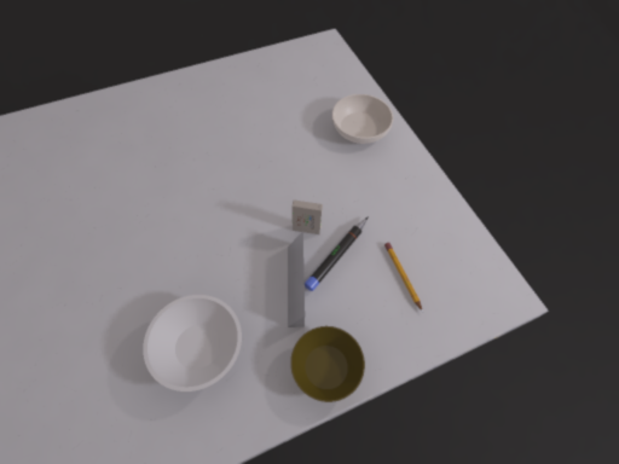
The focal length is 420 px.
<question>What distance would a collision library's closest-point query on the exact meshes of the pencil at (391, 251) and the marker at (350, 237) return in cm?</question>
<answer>Around 3.6 cm.</answer>
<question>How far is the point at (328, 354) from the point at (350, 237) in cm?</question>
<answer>Around 16.3 cm.</answer>
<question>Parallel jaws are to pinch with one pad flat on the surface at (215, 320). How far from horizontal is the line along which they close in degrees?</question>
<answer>Around 48°.</answer>
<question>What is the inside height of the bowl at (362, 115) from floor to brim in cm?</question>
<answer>Around 2.6 cm.</answer>
